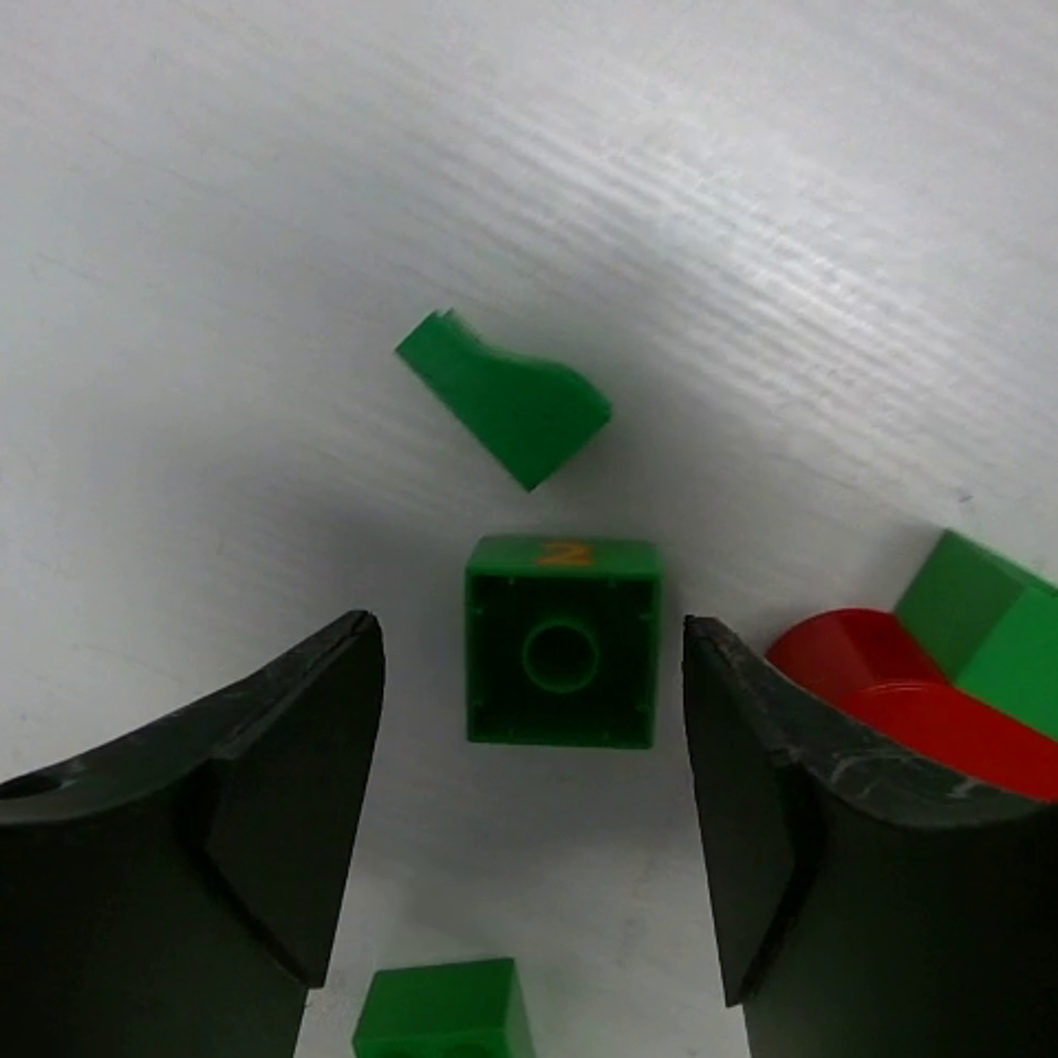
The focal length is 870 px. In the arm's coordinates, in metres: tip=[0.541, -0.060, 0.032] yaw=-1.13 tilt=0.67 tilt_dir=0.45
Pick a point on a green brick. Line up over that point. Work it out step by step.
Green brick: pixel (461, 1008)
Spot straight below the gripper: (530, 634)
Gap right in the picture ≈ -0.015 m
Gap up in the picture ≈ -0.084 m
Picture right, in the arm's axes = (cos(yaw), sin(yaw)) = (cos(-1.13), sin(-1.13)) = (0.427, -0.904)
Picture up, in the arm's axes = (-sin(yaw), cos(yaw)) = (0.904, 0.427)
Move = gap right × picture right + gap up × picture up = -0.015 × (0.427, -0.904) + (-0.084) × (0.904, 0.427) = (-0.082, -0.022) m
Target = tip + move = (0.541, -0.060) + (-0.082, -0.022) = (0.459, -0.082) m
Length of the move = √((-0.082)² + (-0.022)²) = 0.085 m
Lined up before the move (within 0.02 m)? 0.085 ≥ 0.02, so no
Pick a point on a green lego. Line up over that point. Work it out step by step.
Green lego: pixel (1021, 644)
Spot straight below the gripper: (530, 634)
Gap right in the picture ≈ 0.075 m
Gap up in the picture ≈ 0.004 m
Picture right, in the arm's axes = (cos(yaw), sin(yaw)) = (cos(-1.13), sin(-1.13)) = (0.427, -0.904)
Picture up, in the arm's axes = (-sin(yaw), cos(yaw)) = (0.904, 0.427)
Move = gap right × picture right + gap up × picture up = 0.075 × (0.427, -0.904) + 0.004 × (0.904, 0.427) = (0.036, -0.066) m
Target = tip + move = (0.541, -0.060) + (0.036, -0.066) = (0.577, -0.126) m
Length of the move = √(0.036² + (-0.066)²) = 0.075 m
Lined up before the move (within 0.02 m)? 0.075 ≥ 0.02, so no
